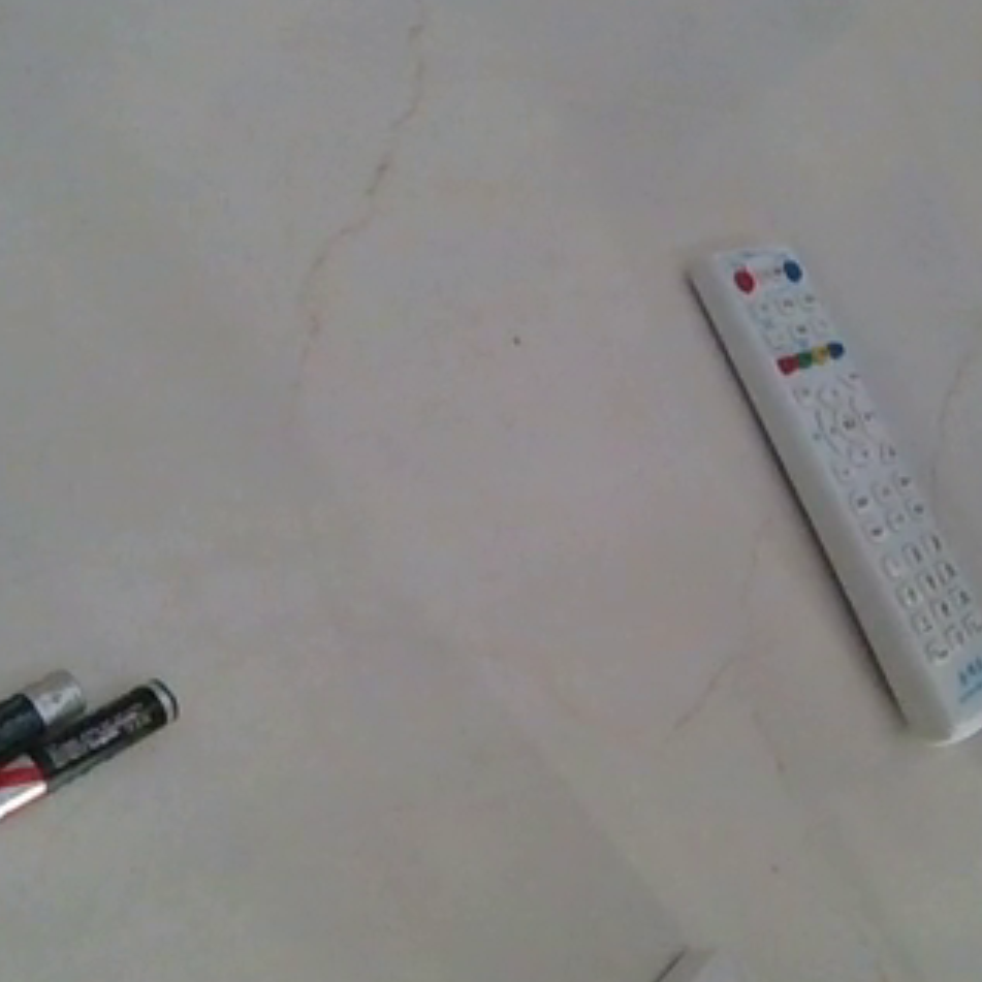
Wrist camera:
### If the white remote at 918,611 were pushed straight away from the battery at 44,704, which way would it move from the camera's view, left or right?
right

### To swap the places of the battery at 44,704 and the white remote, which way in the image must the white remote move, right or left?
left

